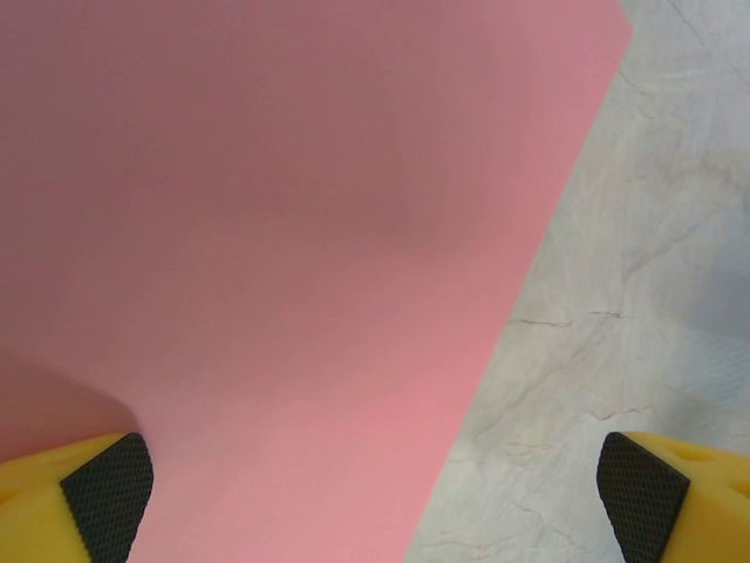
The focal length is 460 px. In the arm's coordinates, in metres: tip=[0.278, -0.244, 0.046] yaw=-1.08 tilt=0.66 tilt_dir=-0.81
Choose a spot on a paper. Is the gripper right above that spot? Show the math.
Paper: at (271, 235)
Spot straight below the gripper: (301, 397)
Gap right in the picture ≈ -0.005 m
Gap up in the picture ≈ 0.041 m
Picture right, in the arm's axes = (cos(yaw), sin(yaw)) = (cos(-1.08), sin(-1.08)) = (0.471, -0.882)
Picture up, in the arm's axes = (-sin(yaw), cos(yaw)) = (0.882, 0.471)
Move = gap right × picture right + gap up × picture up = -0.005 × (0.471, -0.882) + 0.041 × (0.882, 0.471) = (0.034, 0.024) m
Goal = tip + move = (0.278, -0.244) + (0.034, 0.024) = (0.312, -0.220) m
Length of the move = √(0.034² + 0.024²) = 0.042 m
Lined up (within 0.02 m)? 0.042 ≥ 0.02, so no
